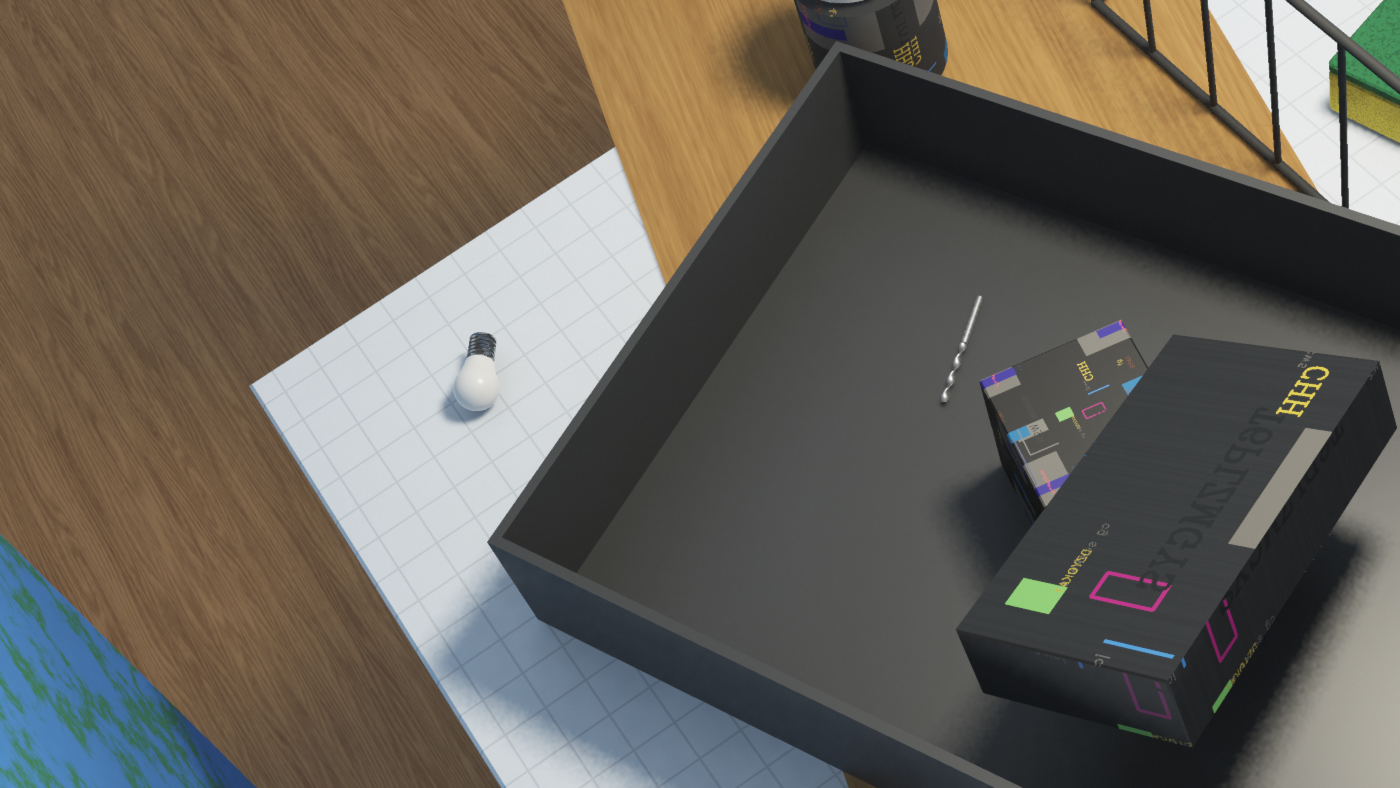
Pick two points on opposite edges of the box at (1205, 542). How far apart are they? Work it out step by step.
Real span ≈ 10.1 cm
Opposite edges: (1079, 462), (1288, 595)
Span in the image = √((1288 - 1079)² + (595 - 462)²) = 248 px
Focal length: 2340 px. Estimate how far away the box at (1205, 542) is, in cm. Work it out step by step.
Depth = focal length × real span / span in the image = 2340 × 10.1 / 248 = 95.3 cm
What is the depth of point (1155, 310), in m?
1.08
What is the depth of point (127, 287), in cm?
217.5
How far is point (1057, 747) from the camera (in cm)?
98.0
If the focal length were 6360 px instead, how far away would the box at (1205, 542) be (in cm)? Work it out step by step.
Depth = focal length × real span / span in the image = 6360 × 10.1 / 248 = 259.0 cm
